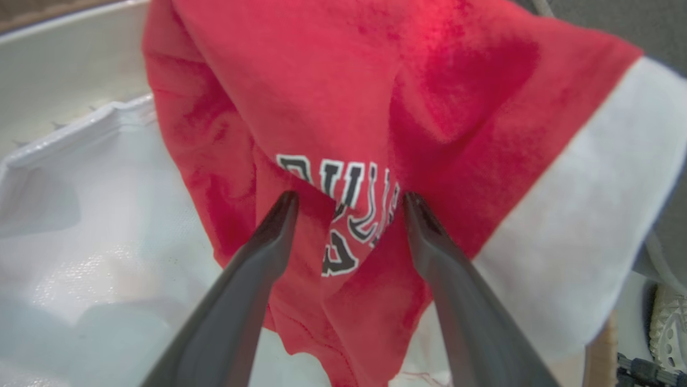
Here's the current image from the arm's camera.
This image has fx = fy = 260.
Point (589, 373) — depth?
Roughly 11.0 cm
Point to the white liner.
(97, 226)
